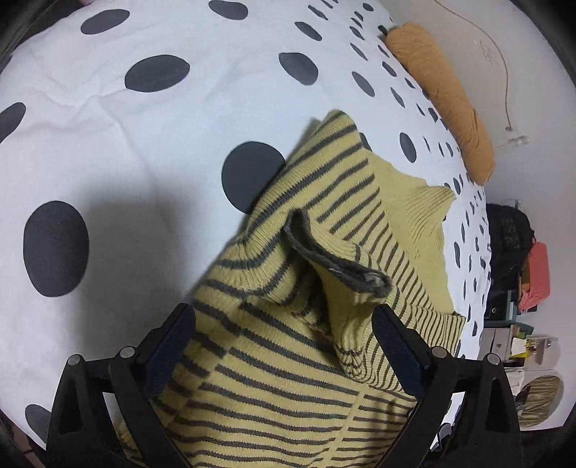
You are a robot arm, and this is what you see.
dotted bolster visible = No
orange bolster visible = Yes
